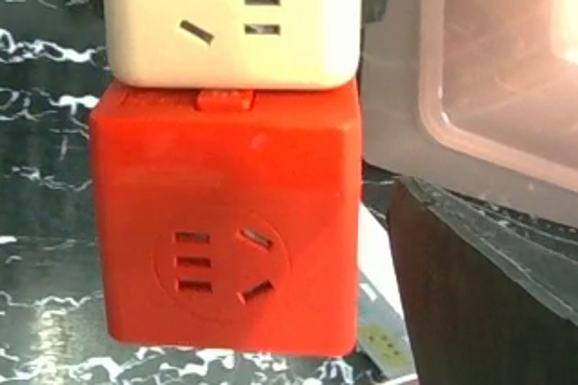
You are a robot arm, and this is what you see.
Q: If I exchange the positions of the power strip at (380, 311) and the red cube adapter, which way does the power strip travel in this photo, left or right?
A: Left.
Q: Swiping on a touchscreen showing this image from the red cube adapter straight over to the power strip, would the swipe go left or right?
A: Right.
Q: If this photo were converted to a disparity image with closer points shown lighter, which would be darker, the red cube adapter or the power strip?
A: The power strip.
Q: Suppose a leash fixed at the camera lets a toy go as far as the red cube adapter at most. Could the toy get to the power strip?
A: No.
